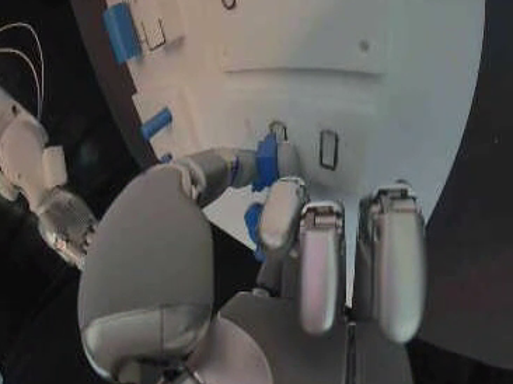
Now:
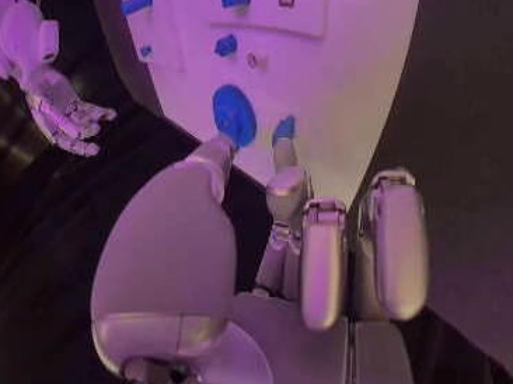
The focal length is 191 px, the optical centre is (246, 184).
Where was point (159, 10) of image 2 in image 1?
[180, 128]
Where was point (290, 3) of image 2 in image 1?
[332, 166]
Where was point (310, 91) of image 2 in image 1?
[346, 228]
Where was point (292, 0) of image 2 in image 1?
[334, 164]
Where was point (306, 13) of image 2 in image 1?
[349, 177]
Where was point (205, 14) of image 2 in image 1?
[235, 148]
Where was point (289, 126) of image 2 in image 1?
hidden
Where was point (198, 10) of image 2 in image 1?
[225, 140]
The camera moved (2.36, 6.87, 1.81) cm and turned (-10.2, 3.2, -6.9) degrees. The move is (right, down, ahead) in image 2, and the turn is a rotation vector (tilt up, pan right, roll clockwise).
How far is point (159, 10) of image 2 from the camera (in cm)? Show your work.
In image 1: (180, 128)
Lens distortion: too large to triangulate
Depth by eye ≈ 17.8 cm
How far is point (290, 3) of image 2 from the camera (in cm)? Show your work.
In image 1: (332, 166)
Lens distortion: too large to triangulate
Depth by eye ≈ 9.8 cm
